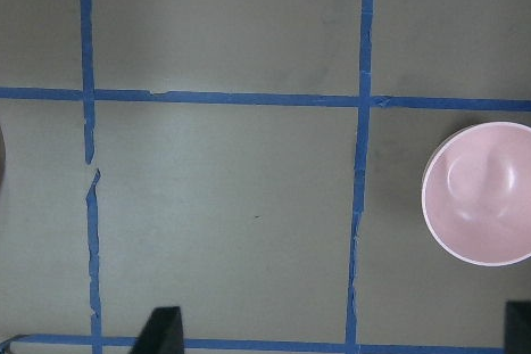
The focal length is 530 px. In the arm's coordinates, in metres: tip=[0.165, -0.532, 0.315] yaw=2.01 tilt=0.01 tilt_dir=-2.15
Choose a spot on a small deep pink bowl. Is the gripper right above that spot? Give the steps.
Small deep pink bowl: at (497, 181)
Where the gripper would land: (318, 155)
Error right in the picture ≈ 0.159 m
Error up in the picture ≈ -0.028 m
Picture right, in the arm's axes = (cos(yaw), sin(yaw)) = (cos(2.01), sin(2.01)) = (-0.425, 0.905)
Picture up, in the arm's axes = (-sin(yaw), cos(yaw)) = (-0.905, -0.425)
Move = error right · picture right + error up · picture up = 0.159 · (-0.425, 0.905) + (-0.028) · (-0.905, -0.425) = (-0.042, 0.156) m
Target = tip + move = (0.165, -0.532) + (-0.042, 0.156) = (0.123, -0.376) m
Distance to move = √((-0.042)² + 0.156²) = 0.162 m
Lined up (within 0.02 m)? 0.162 ≥ 0.02, so no
